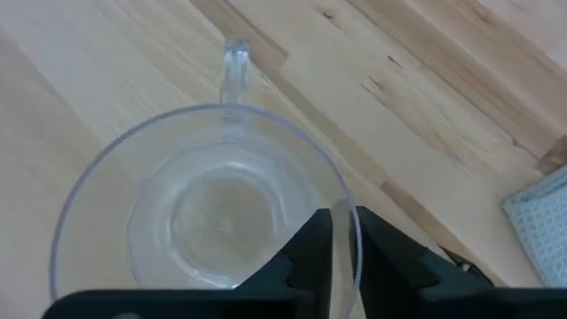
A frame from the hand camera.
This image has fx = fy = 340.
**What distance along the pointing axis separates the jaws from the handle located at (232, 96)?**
The handle located at (232, 96) is 3 inches ahead.

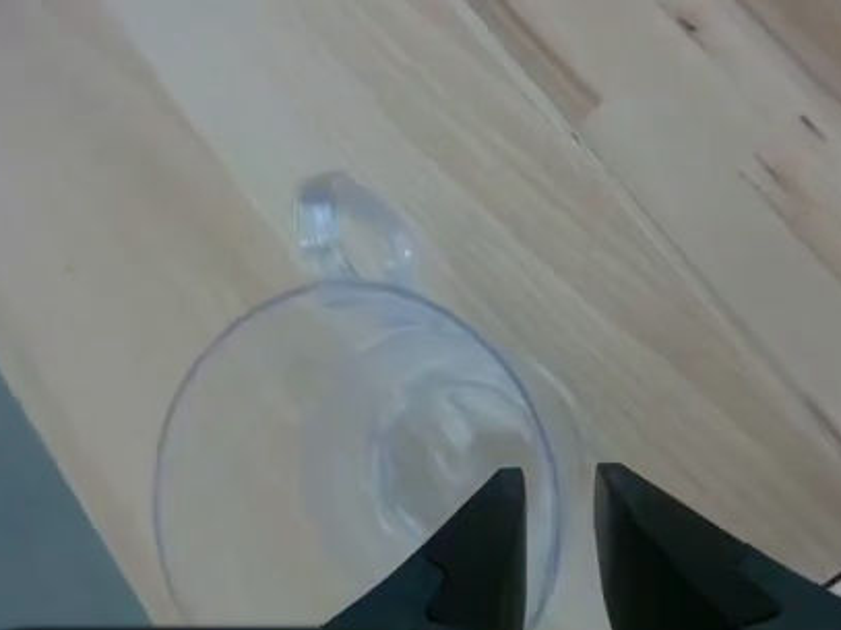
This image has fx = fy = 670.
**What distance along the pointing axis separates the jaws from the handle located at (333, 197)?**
The handle located at (333, 197) is 4 inches ahead.

